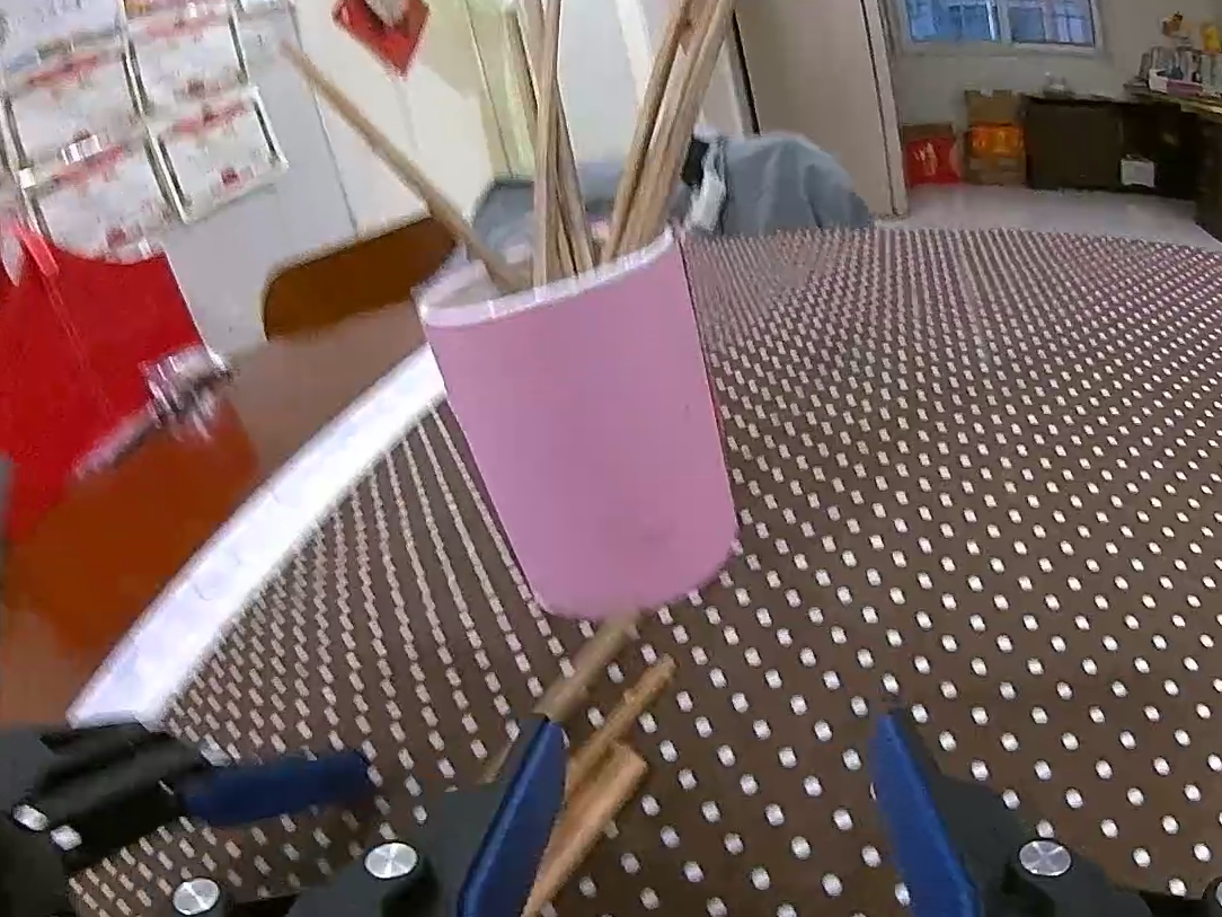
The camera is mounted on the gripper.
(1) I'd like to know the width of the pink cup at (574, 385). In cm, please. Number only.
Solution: 7.6
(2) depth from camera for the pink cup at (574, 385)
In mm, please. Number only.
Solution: 185
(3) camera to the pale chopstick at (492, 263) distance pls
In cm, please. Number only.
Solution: 21.5
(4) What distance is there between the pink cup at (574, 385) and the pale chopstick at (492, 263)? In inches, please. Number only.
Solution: 2.8
